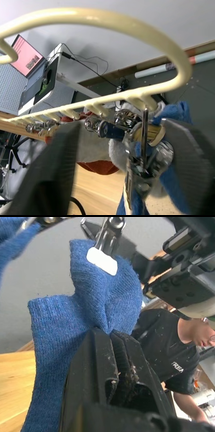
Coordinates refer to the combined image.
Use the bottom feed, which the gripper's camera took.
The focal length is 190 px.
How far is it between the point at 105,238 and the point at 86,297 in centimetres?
4.4

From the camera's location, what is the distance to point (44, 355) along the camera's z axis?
0.100 m

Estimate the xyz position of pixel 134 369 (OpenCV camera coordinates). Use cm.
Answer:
(0.9, 1.5, 6.8)

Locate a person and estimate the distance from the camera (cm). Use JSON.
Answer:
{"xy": [177, 349], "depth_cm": 97.5}

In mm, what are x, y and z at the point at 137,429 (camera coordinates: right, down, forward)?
(7, 25, 47)

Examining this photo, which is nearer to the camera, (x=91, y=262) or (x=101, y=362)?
(x=101, y=362)

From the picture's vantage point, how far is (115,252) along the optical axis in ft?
0.429

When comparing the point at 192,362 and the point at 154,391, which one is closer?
the point at 154,391

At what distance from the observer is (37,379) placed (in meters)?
0.097

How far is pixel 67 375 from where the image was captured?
2.71 inches

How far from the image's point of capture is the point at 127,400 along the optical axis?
66mm

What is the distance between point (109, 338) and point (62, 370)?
3.2cm

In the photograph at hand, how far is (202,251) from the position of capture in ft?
0.423

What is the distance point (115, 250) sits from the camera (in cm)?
13.0

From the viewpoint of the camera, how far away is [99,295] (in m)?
0.110

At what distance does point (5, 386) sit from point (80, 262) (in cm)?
37.4

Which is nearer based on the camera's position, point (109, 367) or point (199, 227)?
point (109, 367)

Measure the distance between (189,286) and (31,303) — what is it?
10.4 centimetres
